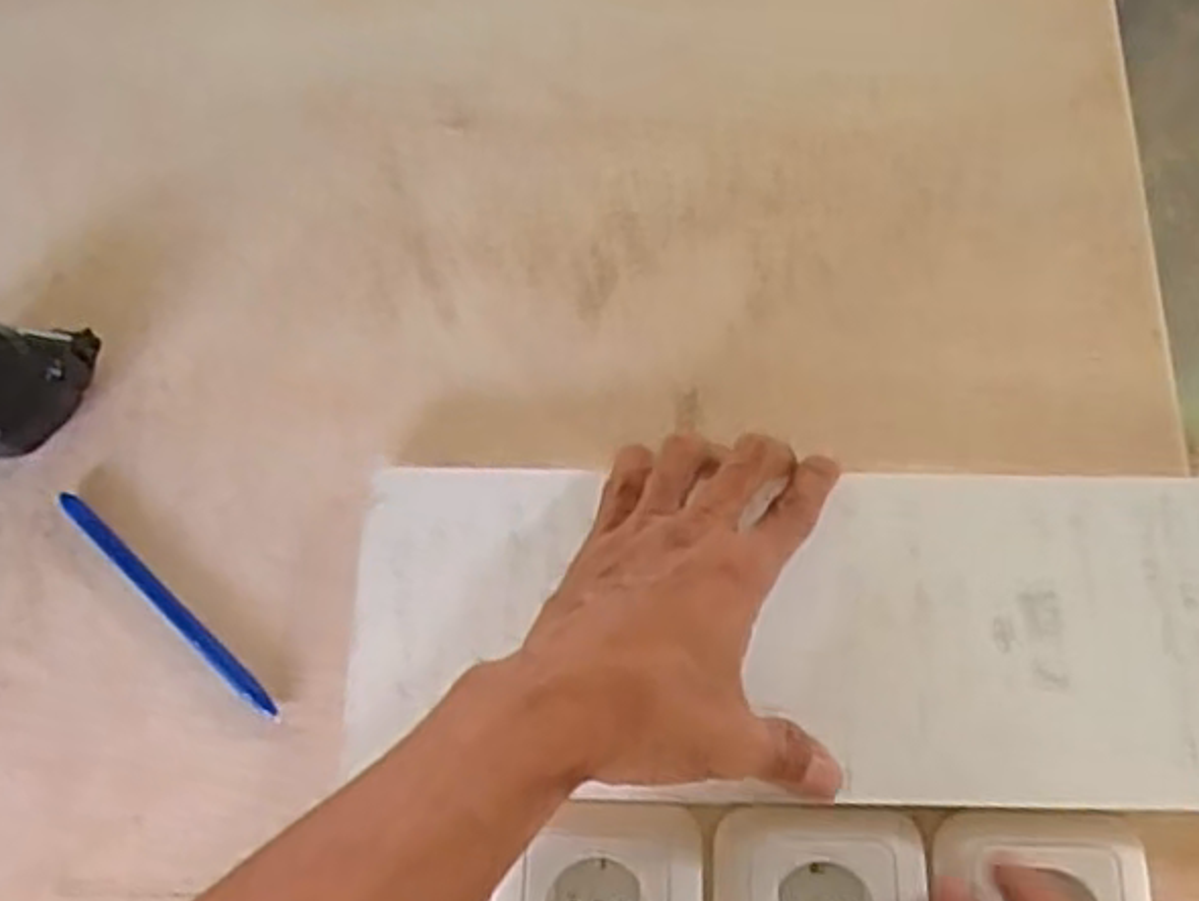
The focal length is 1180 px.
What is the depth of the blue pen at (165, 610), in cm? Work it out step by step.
Edge pixels: (60, 494), (276, 718)
True size parallel to the image plane ≈ 13.1 cm
Apparent size = √((276 − 60)² + (718 − 494)²) = 311 px
Distance from the camera = focal length × true size ÷ apparent size = 1180 × 13.1 ÷ 311 = 49.7 cm
